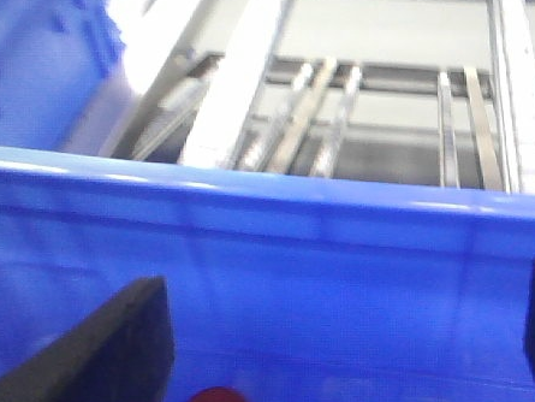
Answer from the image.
> Which side edge of the image, left or right, would the blue crate at (36, 37) reach if pushed sideways along the longest route out?
right
> What sign is the blue crate at (36, 37)'s horizontal offset from centre if leftward counts as positive, positive or negative?
positive
